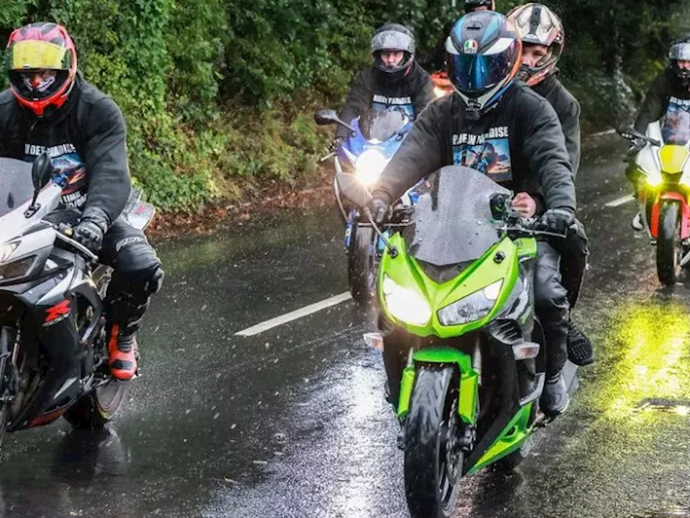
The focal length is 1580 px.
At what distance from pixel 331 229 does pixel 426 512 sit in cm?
981

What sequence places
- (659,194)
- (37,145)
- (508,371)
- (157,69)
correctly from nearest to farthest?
(508,371), (37,145), (659,194), (157,69)

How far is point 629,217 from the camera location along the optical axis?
16878mm

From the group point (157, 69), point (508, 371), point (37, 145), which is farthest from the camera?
point (157, 69)

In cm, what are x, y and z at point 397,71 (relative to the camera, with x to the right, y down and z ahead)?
(40, -144, 1210)

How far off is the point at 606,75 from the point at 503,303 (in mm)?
28948

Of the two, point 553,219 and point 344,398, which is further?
point 344,398

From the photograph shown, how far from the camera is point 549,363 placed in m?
7.13

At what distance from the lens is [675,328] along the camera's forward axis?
11039mm

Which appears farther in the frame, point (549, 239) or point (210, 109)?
point (210, 109)

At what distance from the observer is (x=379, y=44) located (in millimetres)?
12140

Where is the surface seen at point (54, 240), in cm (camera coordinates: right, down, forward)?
(-129, -8, 709)

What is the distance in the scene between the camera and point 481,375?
658cm

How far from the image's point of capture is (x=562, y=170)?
703 centimetres

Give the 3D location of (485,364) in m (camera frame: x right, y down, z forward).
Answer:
(0.59, 0.44, 6.59)

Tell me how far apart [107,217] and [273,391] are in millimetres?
1941

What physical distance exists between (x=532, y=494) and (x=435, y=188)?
1.51m

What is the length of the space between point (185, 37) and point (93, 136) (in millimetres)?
10221

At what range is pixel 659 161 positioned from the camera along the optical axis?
43.2 ft

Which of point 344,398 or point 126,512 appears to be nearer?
point 126,512

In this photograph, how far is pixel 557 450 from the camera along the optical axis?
309 inches

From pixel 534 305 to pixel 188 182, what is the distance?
10299mm

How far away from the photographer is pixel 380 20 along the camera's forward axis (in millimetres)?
23247
